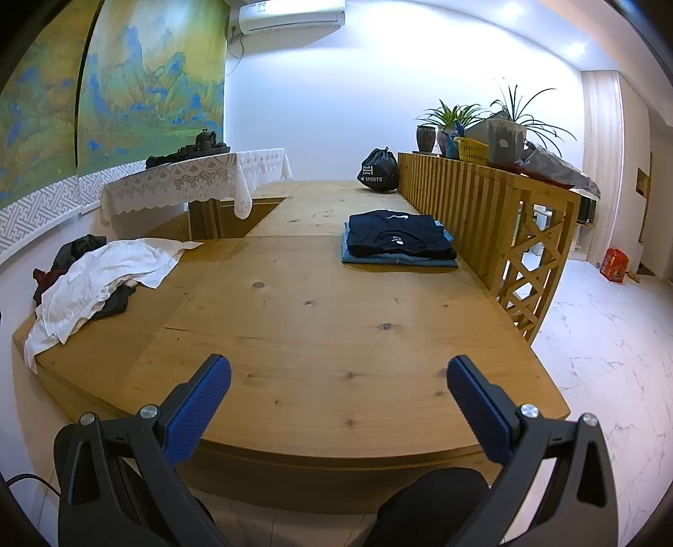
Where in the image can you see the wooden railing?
(483, 211)

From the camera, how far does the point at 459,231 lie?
0.721 meters

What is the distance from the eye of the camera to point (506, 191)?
1.461ft

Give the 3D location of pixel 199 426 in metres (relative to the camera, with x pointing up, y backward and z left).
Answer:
(-0.055, -0.076, 0.052)

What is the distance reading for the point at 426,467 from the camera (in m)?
0.238

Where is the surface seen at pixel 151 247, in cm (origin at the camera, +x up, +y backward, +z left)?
(10.6, -69.0, 61.6)

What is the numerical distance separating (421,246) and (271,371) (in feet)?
1.613

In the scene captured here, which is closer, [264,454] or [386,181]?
[264,454]

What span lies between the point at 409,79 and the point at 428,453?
2287 millimetres

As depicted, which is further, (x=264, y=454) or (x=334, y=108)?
(x=334, y=108)

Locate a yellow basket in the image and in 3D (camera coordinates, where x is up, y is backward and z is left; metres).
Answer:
[473, 152], at (0.422, -0.693, -0.451)

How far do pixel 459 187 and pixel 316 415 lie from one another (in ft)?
2.373

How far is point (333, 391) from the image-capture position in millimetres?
325

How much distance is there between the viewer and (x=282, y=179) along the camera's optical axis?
4.451 ft

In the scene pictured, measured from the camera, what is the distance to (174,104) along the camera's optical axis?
3.591ft

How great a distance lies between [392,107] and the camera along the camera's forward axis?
169.5 cm

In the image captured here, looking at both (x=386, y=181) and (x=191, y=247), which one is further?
(x=386, y=181)

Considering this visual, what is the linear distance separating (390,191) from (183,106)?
1.540m

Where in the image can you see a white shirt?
(101, 280)

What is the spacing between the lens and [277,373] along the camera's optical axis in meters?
0.354
